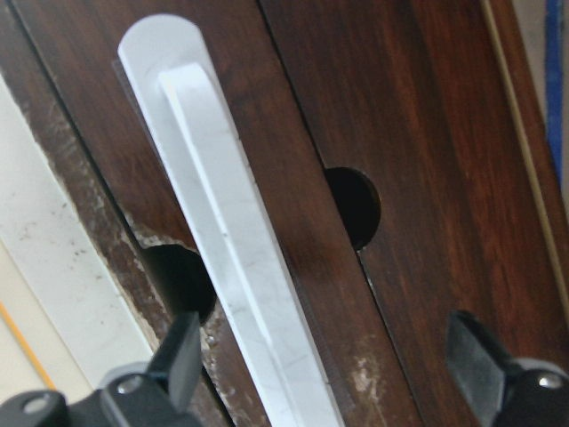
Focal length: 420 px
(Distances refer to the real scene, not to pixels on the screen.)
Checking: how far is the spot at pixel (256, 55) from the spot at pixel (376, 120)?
Roughly 57 millimeters.
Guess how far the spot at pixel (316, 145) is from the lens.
Roughly 172 millimeters.
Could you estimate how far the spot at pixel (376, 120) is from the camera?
Roughly 178 millimeters.
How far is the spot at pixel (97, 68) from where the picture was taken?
Roughly 144 millimeters.
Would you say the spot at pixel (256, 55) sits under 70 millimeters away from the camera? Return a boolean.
False
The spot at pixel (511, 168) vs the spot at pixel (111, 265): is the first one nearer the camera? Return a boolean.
False
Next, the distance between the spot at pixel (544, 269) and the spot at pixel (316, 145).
Roughly 140 millimeters.
